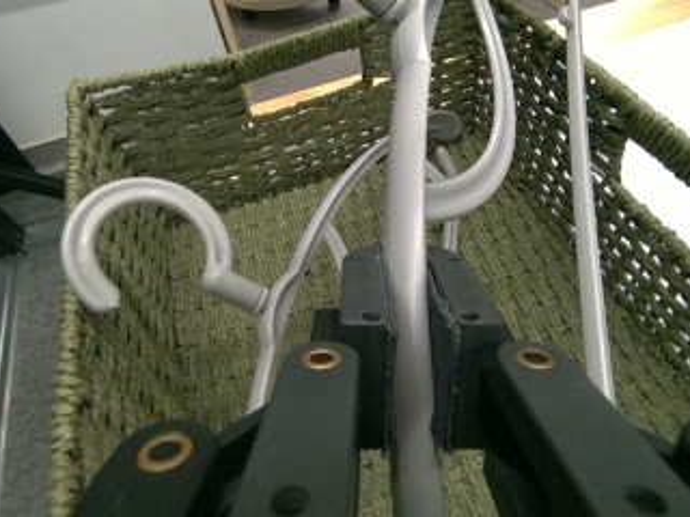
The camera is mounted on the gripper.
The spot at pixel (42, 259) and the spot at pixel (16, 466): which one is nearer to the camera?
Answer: spot at pixel (16, 466)
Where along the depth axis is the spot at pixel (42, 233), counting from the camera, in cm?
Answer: 125.0
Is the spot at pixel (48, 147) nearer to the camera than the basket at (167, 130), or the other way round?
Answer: basket at (167, 130)
